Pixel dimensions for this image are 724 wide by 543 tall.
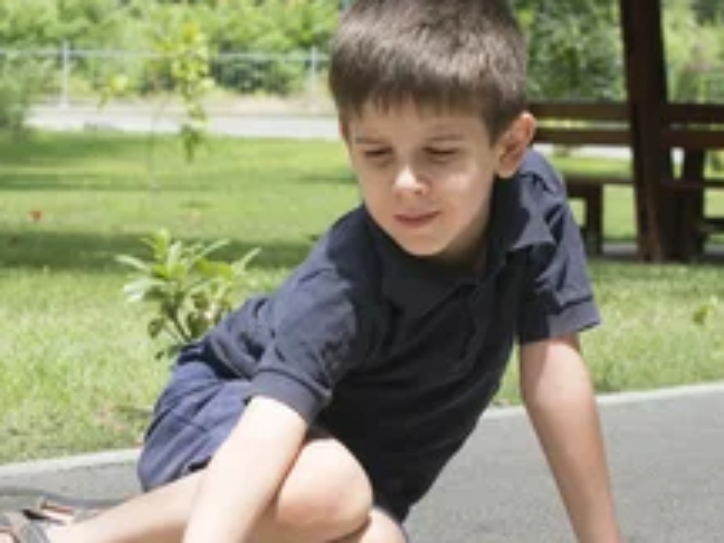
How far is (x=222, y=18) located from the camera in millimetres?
58208

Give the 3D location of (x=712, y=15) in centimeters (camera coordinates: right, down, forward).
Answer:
(909, -664, 7251)

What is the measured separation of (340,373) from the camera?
4.95 m

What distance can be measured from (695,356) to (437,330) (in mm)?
5318

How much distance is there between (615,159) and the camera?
40.1 metres

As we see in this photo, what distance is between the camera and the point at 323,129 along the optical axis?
4762cm

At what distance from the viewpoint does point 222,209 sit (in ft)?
77.9

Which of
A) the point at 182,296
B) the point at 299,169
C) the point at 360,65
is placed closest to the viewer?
the point at 360,65

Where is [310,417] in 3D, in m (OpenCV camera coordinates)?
(-0.09, 0.26, 4.86)

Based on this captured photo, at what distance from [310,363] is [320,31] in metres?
52.2

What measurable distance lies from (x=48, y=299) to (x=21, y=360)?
11.2 ft

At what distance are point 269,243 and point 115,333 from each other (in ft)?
26.4

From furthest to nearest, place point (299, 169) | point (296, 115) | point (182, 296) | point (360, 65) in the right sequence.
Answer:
point (296, 115) > point (299, 169) > point (182, 296) > point (360, 65)

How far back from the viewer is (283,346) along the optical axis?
193 inches

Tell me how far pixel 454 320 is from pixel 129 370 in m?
4.15

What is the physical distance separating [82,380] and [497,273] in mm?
3907

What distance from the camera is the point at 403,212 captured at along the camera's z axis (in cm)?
488

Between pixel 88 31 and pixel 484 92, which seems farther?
pixel 88 31

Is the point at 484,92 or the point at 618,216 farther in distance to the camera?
the point at 618,216

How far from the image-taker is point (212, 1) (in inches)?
2604

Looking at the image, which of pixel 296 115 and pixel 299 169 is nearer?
pixel 299 169

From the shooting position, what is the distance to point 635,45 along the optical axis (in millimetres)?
18226

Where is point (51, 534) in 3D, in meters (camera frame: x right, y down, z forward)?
(-0.59, 0.50, 5.24)
